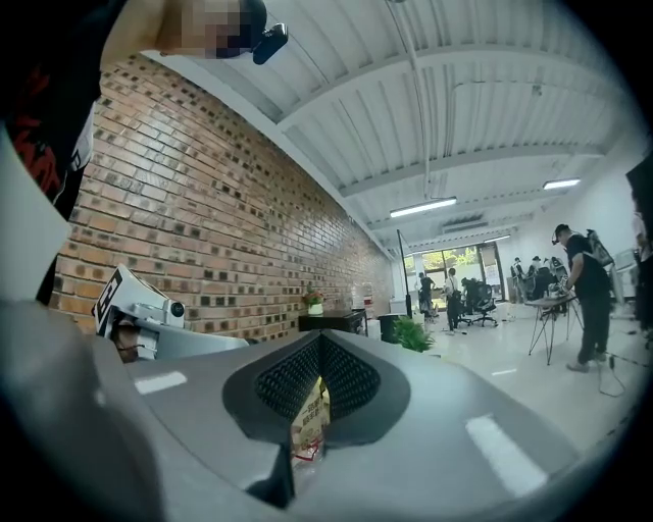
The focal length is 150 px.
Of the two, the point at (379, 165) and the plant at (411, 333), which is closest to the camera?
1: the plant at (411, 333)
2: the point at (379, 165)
1
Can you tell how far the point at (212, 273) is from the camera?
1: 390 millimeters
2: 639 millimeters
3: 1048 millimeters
2
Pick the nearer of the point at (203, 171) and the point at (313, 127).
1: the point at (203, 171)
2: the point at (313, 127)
1
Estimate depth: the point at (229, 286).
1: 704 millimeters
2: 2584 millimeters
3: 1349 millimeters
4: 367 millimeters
1
